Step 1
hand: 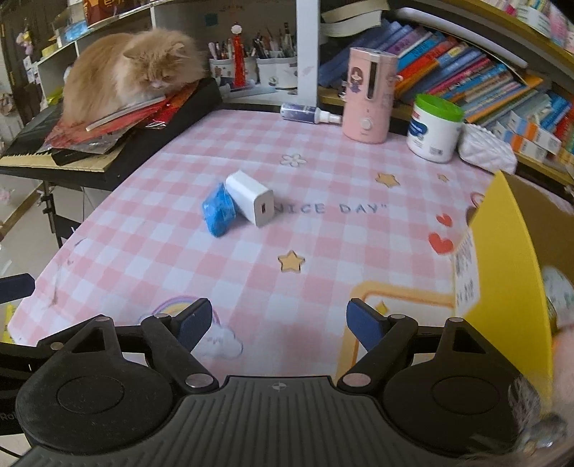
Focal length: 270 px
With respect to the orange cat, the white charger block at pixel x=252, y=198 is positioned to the right in the frame.
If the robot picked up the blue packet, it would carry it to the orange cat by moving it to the left in the frame.
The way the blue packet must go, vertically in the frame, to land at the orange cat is up.
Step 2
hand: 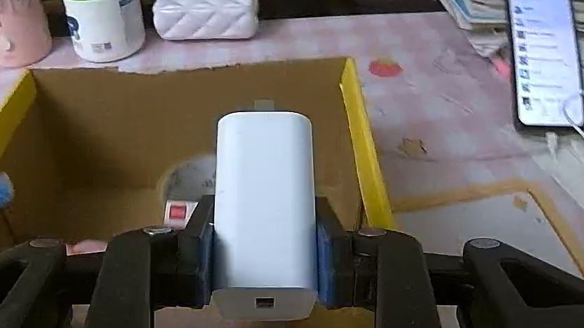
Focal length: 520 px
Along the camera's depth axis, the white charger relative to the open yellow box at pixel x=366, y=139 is closer.
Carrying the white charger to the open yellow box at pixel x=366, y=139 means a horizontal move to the right in the frame.
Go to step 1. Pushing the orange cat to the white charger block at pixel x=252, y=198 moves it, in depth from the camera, closer
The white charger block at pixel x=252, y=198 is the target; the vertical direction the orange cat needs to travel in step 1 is down.
